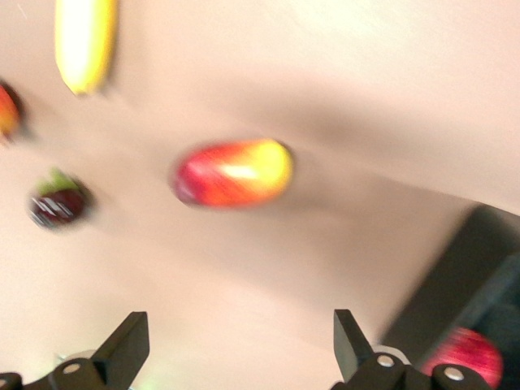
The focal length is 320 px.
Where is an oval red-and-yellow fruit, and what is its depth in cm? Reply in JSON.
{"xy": [233, 172], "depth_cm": 28.6}
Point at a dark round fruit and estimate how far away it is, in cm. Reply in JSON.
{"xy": [57, 204], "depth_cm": 36.1}
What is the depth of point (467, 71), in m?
0.258
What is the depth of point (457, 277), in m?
0.279
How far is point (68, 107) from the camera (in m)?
0.358
